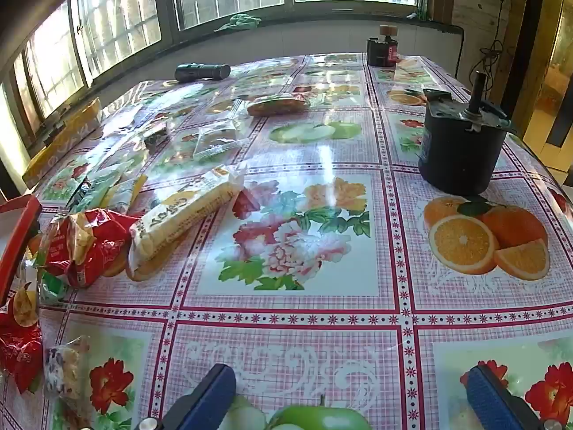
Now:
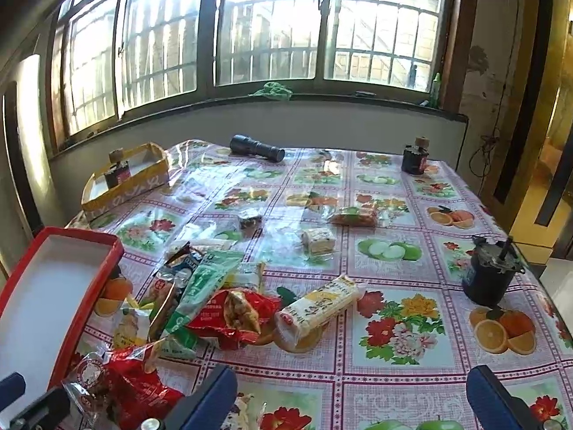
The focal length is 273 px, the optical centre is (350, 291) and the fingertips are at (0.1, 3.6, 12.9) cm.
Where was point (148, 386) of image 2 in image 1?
[16, 340]
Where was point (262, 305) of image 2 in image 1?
[113, 225]
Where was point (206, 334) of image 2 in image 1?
[58, 272]
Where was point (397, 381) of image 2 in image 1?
[255, 320]
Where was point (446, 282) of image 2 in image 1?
[391, 161]
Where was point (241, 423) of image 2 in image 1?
[65, 378]
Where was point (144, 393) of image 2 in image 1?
[9, 348]
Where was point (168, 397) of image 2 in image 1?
[30, 350]
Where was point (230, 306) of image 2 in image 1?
[71, 233]
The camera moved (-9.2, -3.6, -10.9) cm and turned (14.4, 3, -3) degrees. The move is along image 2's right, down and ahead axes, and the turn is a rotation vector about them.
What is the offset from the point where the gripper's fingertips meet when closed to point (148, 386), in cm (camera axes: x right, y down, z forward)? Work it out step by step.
Match in image 1: (16, 340)
Lens distortion: too large to triangulate
Depth by eye ≈ 15.6 cm
Right of the camera ≈ -15.5 cm
Down from the camera ≈ 7.3 cm
Offset = (right, down, depth) - fingertips = (-15.5, 7.3, 15.6) - (0.1, 3.6, 12.9) = (-15.6, 3.7, 2.7) cm
Would the fingertips close on that exact spot? no
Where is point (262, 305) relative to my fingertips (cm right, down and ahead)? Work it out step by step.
Match in image 1: (113, 225)
Lens distortion: too large to triangulate
Depth by eye ≈ 24.5 cm
Right of the camera ≈ -8.2 cm
Down from the camera ≈ 1.4 cm
Offset = (right, down, depth) - fingertips = (-8.2, 1.4, 24.5) - (0.1, 3.6, 12.9) = (-8.3, -2.2, 11.6) cm
Would the fingertips close on that exact spot? no
